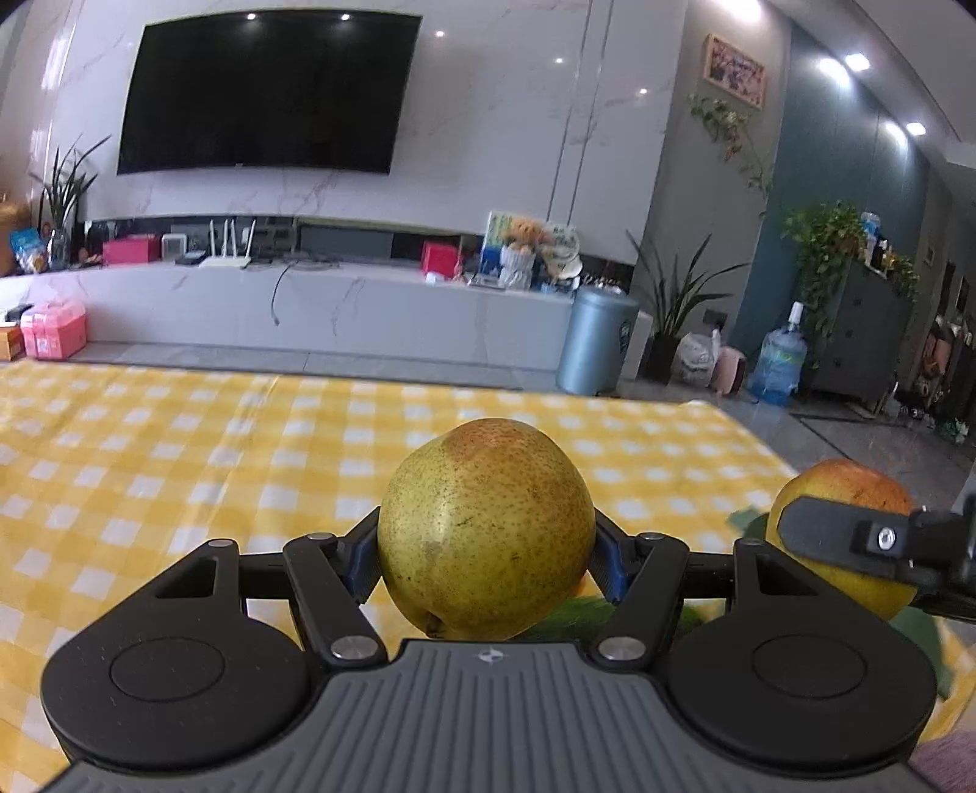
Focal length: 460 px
The camera defines the axes x right, y down, z forward. What's the position of the router relative to it in millimetres? -> (-995, -546, 1436)
What translation vector, in millimetres, points from the camera to the long low console? Axes: x right, y down, z forward. -> (-618, -366, 1531)
Estimate the camera-relative 3D coordinates of the speckled yellow-green pear. Units: millimetres. Axes: x right, y down, z forward. -> (-1, 28, 100)
Measured from the camera, what are the coordinates of the big dark TV along x right, y down, z forward? Please use millimetres. -> (-829, -1183, 1257)
Find the teddy bear in the camera frame (x right, y down, z forward) and report its coordinates in millimetres. -> (129, -691, 1742)
